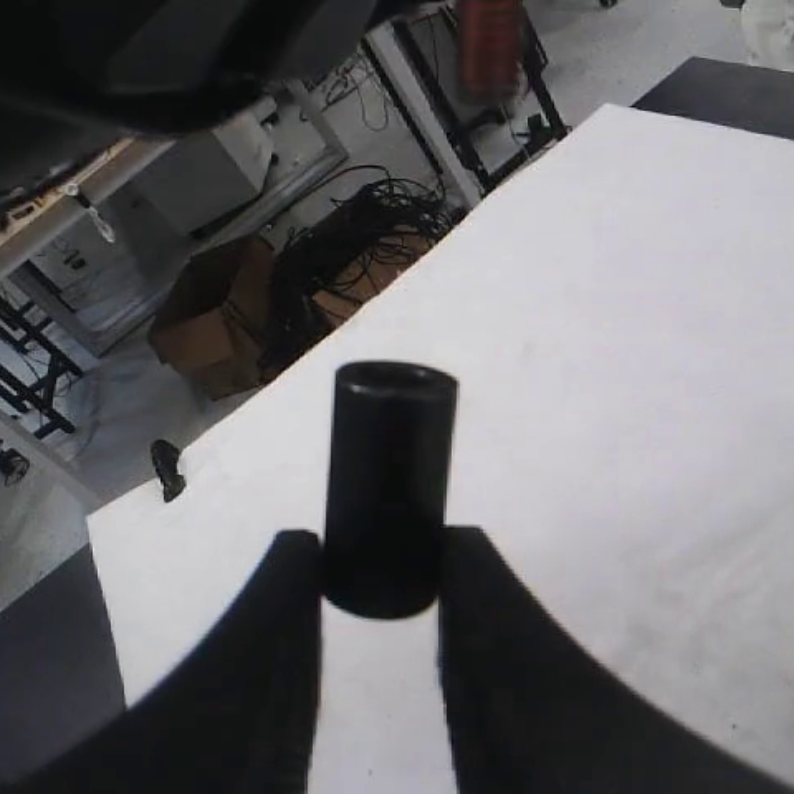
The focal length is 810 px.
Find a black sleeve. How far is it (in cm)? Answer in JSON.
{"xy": [391, 447], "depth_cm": 10.8}
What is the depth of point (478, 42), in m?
0.107
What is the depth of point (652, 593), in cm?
39.5
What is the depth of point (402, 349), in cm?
64.7
